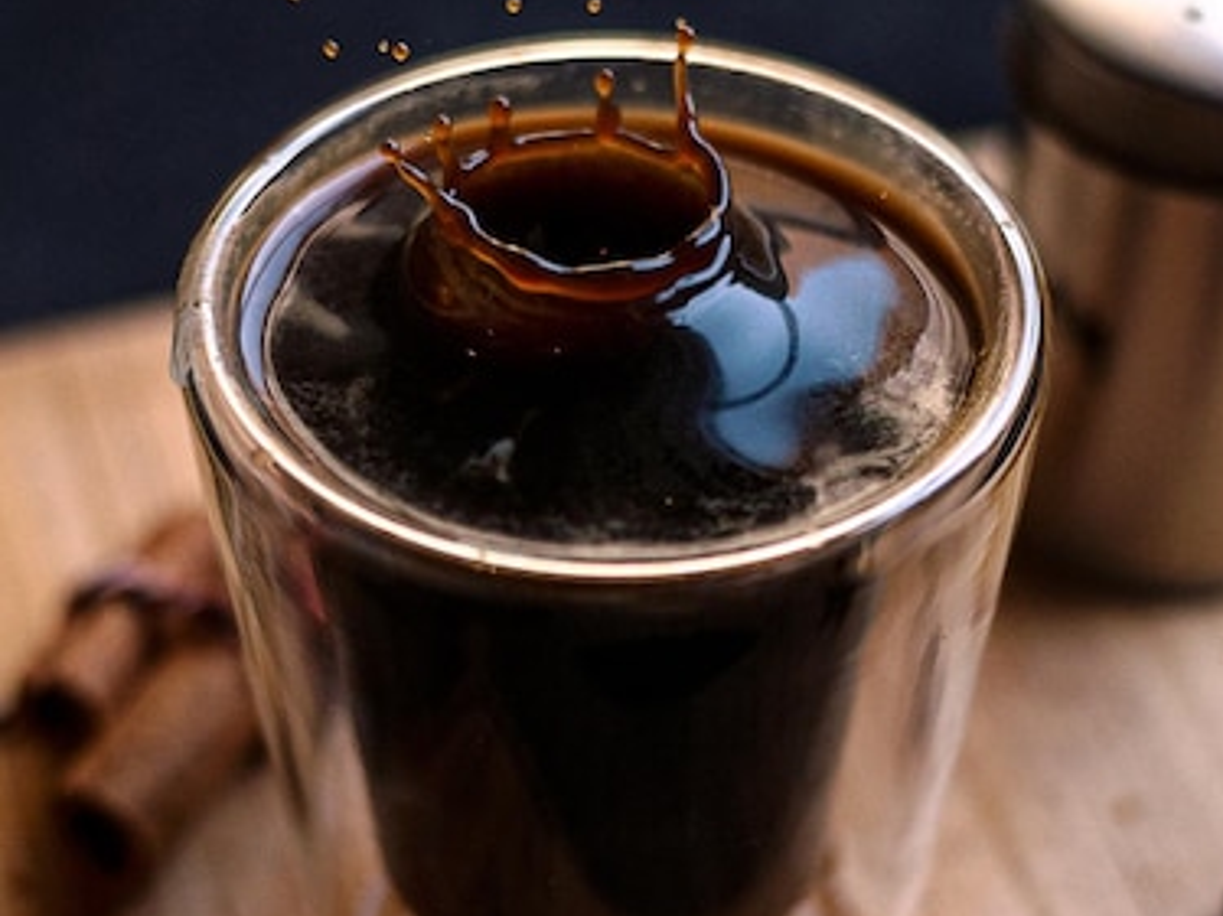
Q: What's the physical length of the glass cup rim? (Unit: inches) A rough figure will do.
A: 3
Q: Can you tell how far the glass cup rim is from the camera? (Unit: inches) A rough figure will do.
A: 14
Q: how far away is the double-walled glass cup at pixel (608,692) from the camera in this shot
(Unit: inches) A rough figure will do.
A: 15
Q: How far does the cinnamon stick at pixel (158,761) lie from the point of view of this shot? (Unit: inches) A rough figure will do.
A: 17
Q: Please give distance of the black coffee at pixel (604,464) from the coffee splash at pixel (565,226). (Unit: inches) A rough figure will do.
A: 1
